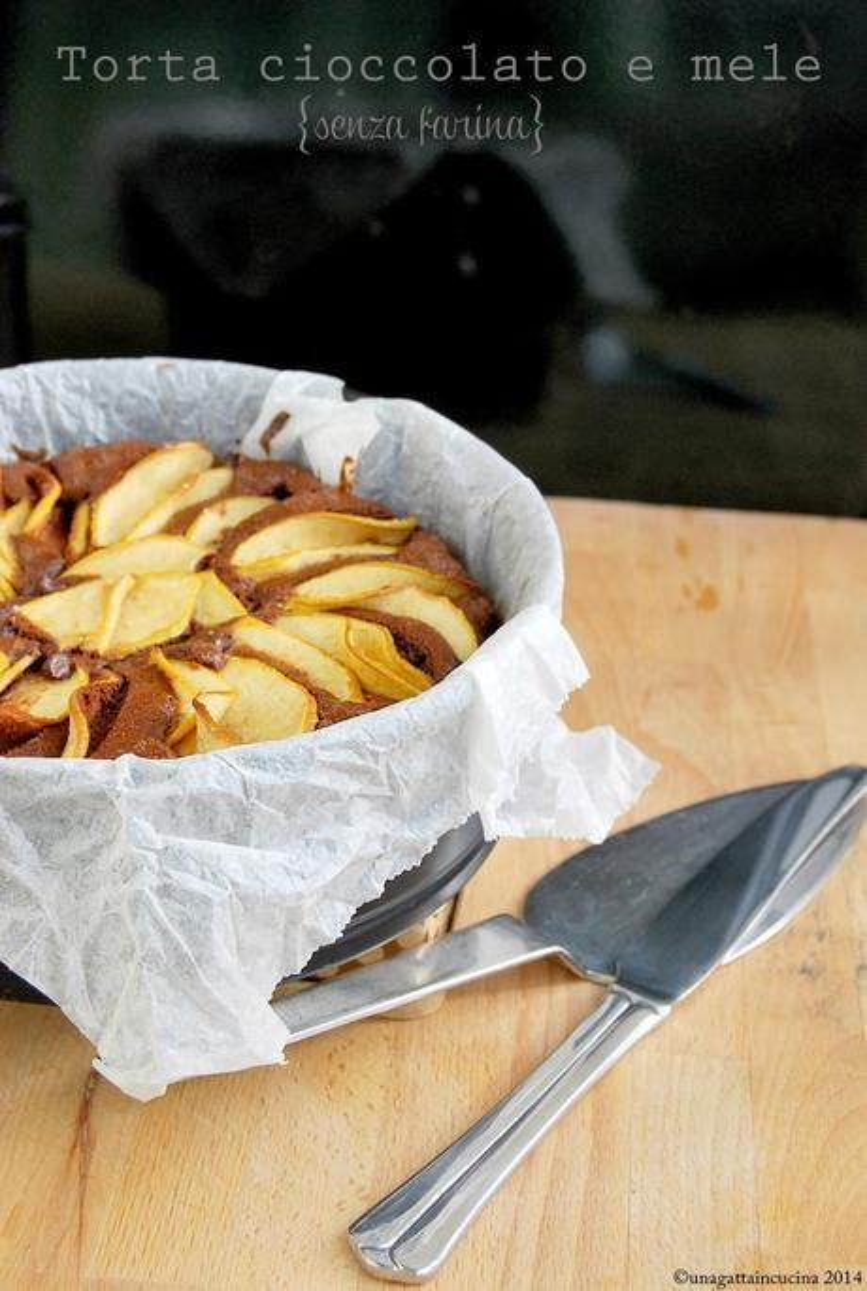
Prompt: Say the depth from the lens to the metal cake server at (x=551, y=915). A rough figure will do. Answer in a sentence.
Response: The scene depth at the metal cake server at (x=551, y=915) is 671 mm.

